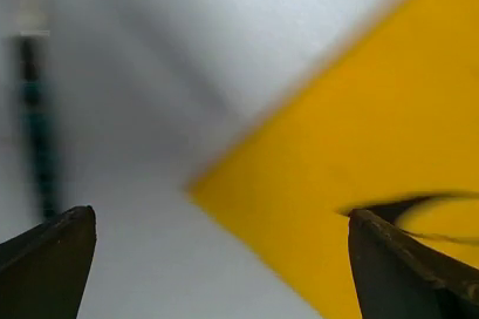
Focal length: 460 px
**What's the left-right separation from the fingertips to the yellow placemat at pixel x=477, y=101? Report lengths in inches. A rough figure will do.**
5 inches right

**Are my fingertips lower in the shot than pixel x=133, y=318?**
no

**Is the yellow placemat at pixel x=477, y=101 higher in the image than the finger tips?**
yes

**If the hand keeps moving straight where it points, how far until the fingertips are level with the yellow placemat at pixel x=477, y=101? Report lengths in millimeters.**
99 millimeters

